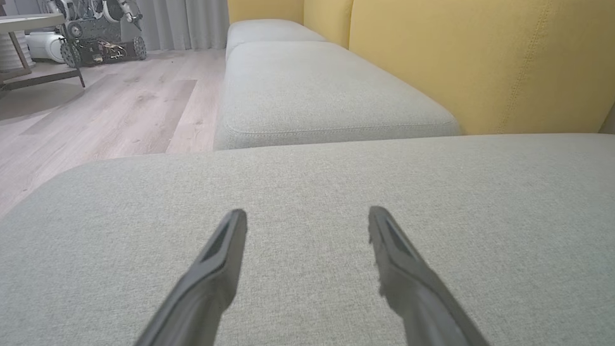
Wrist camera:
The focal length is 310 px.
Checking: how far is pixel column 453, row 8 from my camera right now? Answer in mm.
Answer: About 789 millimetres
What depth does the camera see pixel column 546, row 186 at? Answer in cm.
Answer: About 36.2 centimetres
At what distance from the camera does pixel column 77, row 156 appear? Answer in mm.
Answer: About 1224 millimetres
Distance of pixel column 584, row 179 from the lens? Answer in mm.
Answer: About 383 millimetres
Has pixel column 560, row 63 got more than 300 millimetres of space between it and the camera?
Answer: Yep
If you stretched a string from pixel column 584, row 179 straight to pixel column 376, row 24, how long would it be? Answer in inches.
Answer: About 41.5 inches
